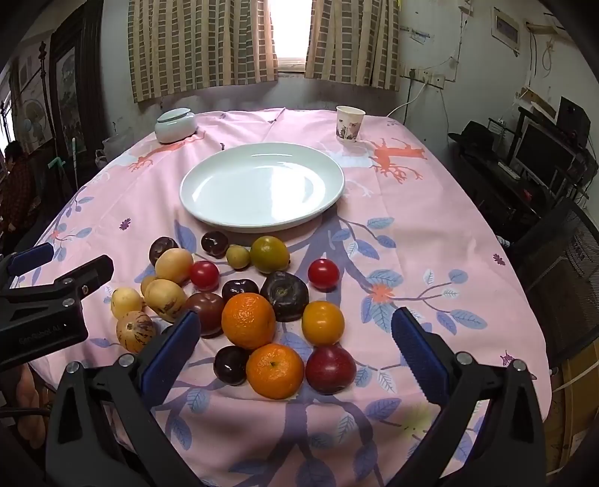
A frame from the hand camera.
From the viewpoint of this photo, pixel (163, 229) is 296 millimetres away.
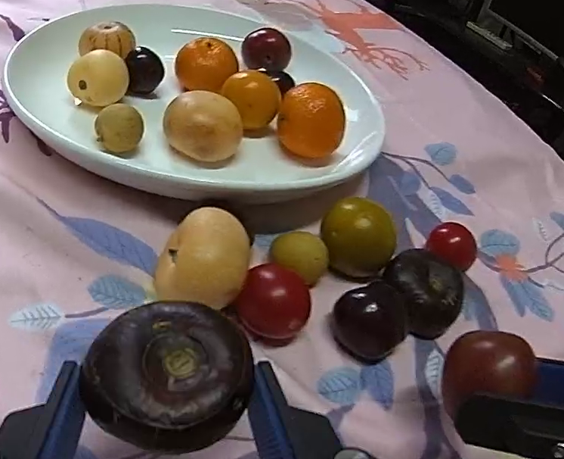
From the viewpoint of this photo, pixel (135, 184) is 213 millimetres away.
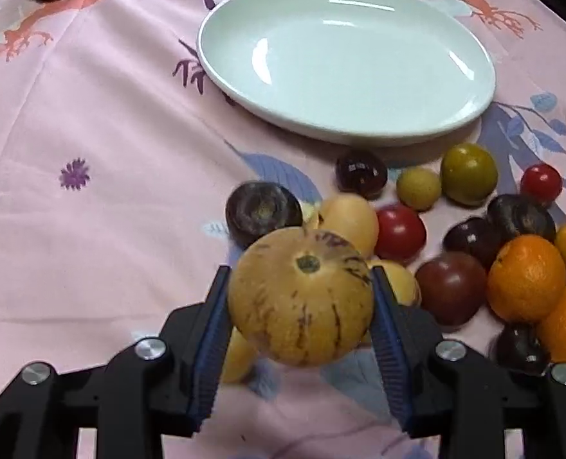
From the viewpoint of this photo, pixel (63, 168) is 252 millimetres away.
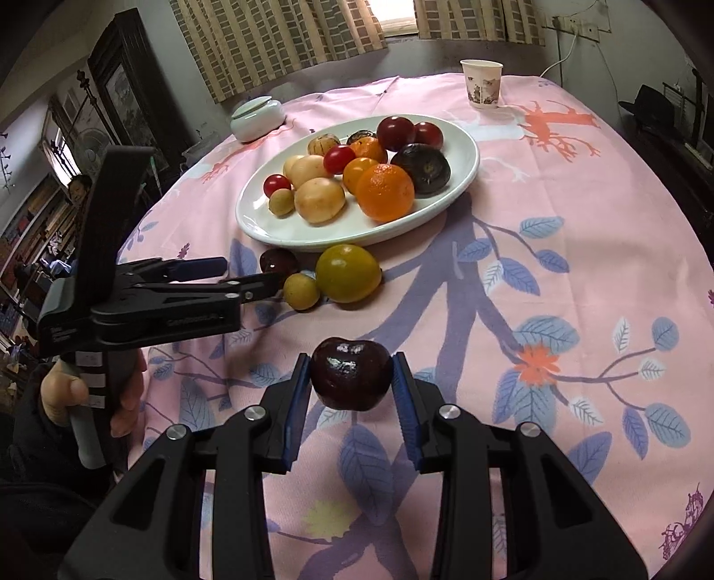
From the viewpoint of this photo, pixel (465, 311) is 160 millimetres away.
